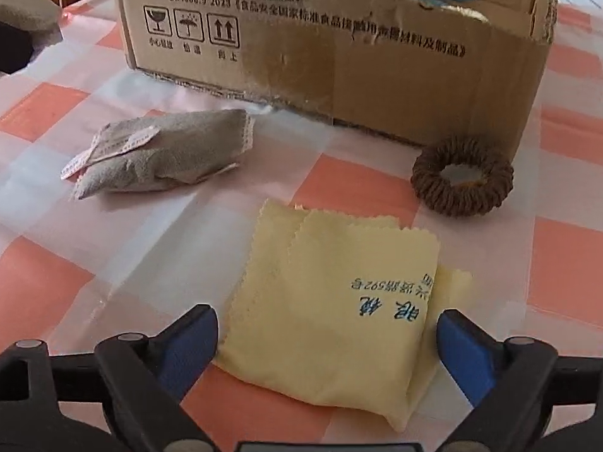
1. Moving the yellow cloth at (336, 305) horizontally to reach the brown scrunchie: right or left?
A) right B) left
A
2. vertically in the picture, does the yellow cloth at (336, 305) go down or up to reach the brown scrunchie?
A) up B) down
A
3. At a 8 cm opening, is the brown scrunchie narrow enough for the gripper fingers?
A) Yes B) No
A
